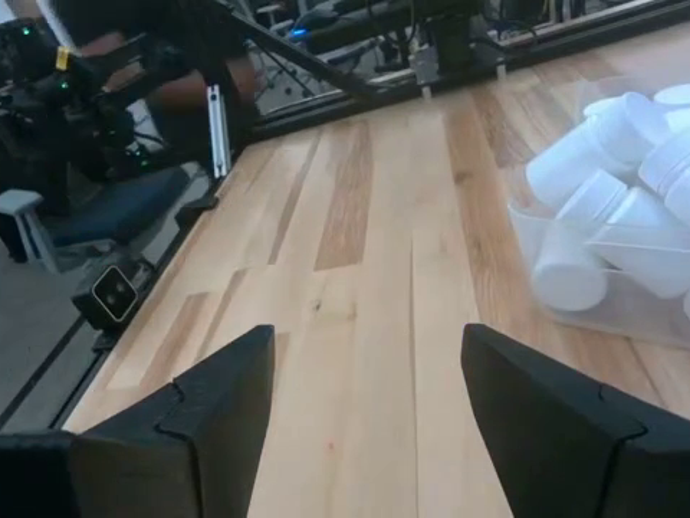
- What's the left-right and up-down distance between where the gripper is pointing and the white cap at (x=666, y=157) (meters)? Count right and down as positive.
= [0.16, -0.02]
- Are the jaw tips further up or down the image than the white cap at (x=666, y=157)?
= down
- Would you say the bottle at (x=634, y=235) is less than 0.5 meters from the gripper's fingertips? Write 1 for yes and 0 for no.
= 1
